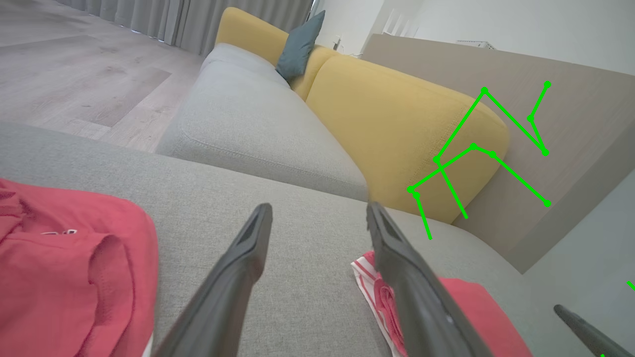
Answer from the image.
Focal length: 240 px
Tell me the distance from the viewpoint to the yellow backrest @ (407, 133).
71.5 cm
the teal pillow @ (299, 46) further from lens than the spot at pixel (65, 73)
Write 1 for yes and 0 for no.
1
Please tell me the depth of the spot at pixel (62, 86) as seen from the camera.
107.4 cm
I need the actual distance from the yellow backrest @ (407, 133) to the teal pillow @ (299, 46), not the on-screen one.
133.6 cm
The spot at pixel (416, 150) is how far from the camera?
67.5 cm
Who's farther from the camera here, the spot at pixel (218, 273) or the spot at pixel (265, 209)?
the spot at pixel (265, 209)
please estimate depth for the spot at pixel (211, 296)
6.5 cm
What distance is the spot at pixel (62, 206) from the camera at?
17.3 cm
